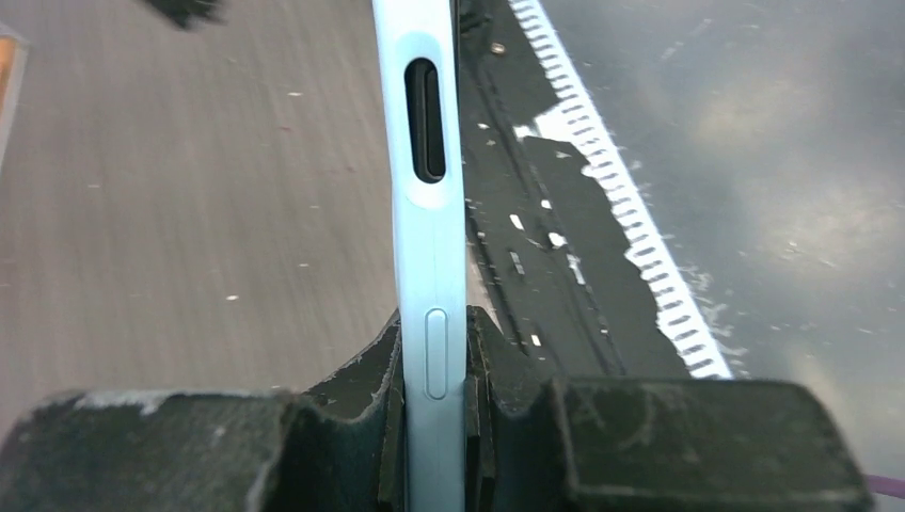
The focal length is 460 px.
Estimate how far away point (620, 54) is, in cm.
38.9
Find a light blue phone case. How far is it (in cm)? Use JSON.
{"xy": [423, 264], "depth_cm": 7.8}
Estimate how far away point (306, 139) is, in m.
0.40
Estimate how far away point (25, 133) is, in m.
0.42
